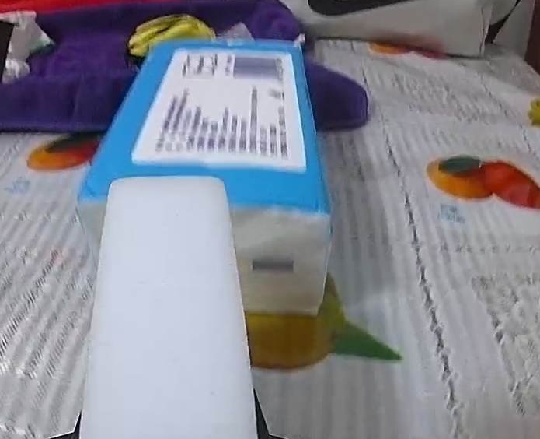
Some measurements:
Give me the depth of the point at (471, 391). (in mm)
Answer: Roughly 165 mm.
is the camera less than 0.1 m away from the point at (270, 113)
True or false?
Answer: False.
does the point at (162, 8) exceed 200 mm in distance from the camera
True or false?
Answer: True.
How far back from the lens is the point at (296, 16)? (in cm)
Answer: Roughly 45.7 cm.
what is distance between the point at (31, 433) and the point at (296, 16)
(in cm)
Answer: Roughly 43.8 cm.
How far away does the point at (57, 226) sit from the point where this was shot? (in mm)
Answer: Roughly 229 mm.
